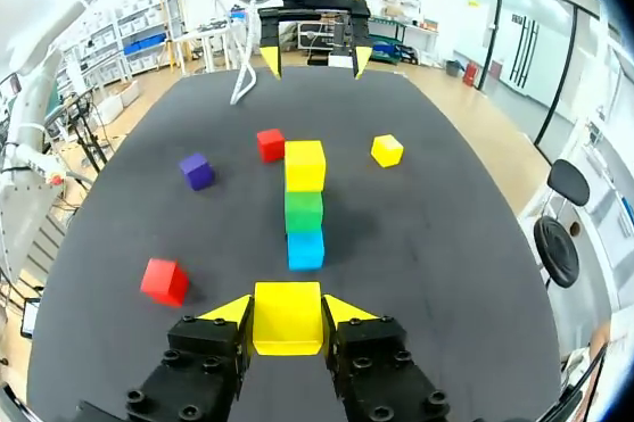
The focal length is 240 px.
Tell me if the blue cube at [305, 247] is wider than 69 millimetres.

no

